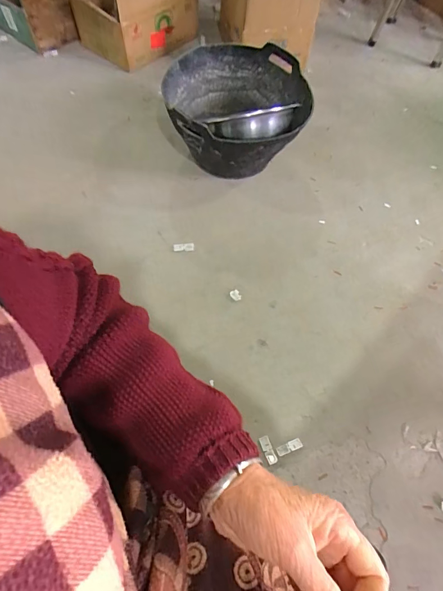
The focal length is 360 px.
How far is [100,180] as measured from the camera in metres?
1.12

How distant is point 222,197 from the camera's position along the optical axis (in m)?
1.10

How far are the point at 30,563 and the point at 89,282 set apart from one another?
21.0cm

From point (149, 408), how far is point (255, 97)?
123.1cm

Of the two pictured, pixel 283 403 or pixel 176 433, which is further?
pixel 283 403

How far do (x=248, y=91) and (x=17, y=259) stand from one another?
1.20 meters

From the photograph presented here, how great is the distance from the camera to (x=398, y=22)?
63.97 inches

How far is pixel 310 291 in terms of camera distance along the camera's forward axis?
0.95 m

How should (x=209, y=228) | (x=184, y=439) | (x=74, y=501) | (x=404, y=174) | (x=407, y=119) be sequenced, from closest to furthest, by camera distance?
(x=74, y=501)
(x=184, y=439)
(x=209, y=228)
(x=404, y=174)
(x=407, y=119)

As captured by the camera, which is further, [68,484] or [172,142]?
[172,142]

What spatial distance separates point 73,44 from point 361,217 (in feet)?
4.38

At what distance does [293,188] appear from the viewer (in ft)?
3.71

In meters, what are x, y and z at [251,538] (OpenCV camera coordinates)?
(0.019, 0.156, 0.230)

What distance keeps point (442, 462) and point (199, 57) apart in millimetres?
1255

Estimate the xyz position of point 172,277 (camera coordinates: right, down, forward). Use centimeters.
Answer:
(-12.8, -4.8, 94.0)

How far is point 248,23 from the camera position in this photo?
48.56 inches

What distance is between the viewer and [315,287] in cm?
95.5

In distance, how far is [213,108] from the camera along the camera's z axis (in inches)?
49.15

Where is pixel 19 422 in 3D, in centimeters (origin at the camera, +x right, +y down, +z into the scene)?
(-8.0, 5.1, 14.2)

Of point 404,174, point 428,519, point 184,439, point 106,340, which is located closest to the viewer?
point 184,439

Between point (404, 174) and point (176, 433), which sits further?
point (404, 174)

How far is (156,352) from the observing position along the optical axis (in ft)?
0.96

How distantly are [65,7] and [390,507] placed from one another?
1835mm
